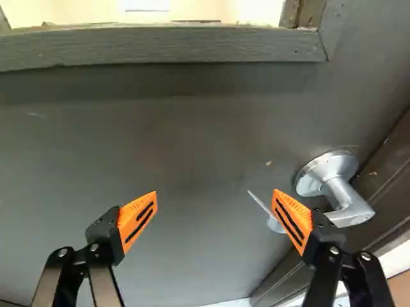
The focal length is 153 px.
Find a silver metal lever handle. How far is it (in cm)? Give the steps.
Position in the image: (351, 211)
Edges: (319, 155), (343, 226)
Size in pixels = sqrt((343 - 319)^2 + (226 - 155)^2) = 75 px
Actual size: about 8.6 cm
Depth = focal length * actual size / size in pixels = 153 * 8.6 / 75 = 17.5 cm
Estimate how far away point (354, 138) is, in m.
0.185
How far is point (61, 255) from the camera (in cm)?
9.7
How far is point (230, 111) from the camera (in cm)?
14.5
